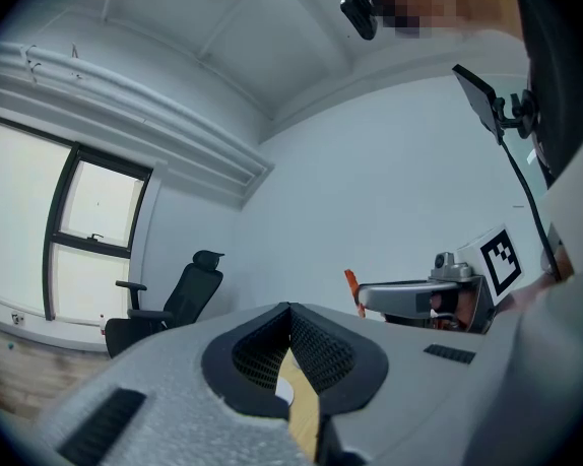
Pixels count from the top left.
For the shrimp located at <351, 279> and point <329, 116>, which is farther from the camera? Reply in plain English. Between the shrimp located at <351, 279> and point <329, 116>, the more distant from the lens is point <329, 116>.
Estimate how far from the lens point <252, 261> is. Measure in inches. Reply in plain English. Looking through the camera, point <252, 261> is about 58.5 in away.
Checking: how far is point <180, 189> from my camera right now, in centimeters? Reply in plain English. In camera coordinates, point <180, 189> has a depth of 127.3 cm.
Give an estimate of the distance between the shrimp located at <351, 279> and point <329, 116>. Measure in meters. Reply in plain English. The real-world distance between the shrimp located at <351, 279> and point <329, 116> is approximately 1.581 m.
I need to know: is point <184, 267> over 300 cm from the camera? No.
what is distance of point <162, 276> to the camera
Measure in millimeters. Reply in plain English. From where the picture was taken, point <162, 276> is about 1144 mm away.
